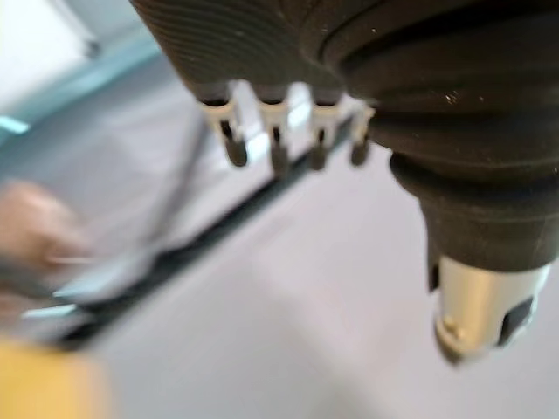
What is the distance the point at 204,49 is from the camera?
7.5 cm

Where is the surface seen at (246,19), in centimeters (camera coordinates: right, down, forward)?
(-1.0, -4.9, 6.5)

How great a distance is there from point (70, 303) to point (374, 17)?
0.414m

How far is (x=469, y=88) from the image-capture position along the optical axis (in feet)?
0.154

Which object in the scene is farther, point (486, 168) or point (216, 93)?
point (216, 93)

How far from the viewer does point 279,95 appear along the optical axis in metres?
0.125

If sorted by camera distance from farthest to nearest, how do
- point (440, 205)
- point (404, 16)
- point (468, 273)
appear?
point (468, 273), point (440, 205), point (404, 16)

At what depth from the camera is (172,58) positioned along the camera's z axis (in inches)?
3.21

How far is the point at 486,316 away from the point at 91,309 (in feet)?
1.382

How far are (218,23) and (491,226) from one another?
8.5cm

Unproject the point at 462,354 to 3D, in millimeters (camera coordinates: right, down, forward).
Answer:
(79, 62, 119)

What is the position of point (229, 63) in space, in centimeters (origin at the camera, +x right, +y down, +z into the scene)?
(-1.8, -4.7, 8.1)

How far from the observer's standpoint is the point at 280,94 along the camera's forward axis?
0.121 m

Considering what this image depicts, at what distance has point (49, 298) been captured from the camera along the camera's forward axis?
11.62 inches

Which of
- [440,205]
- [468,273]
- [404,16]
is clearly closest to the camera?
[404,16]

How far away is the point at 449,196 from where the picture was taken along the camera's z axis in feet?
0.209

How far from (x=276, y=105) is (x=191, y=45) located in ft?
0.296

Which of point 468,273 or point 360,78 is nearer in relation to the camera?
point 360,78

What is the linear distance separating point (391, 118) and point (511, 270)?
5.6cm

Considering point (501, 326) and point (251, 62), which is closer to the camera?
point (251, 62)

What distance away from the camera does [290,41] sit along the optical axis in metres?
0.070

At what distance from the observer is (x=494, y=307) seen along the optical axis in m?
0.097
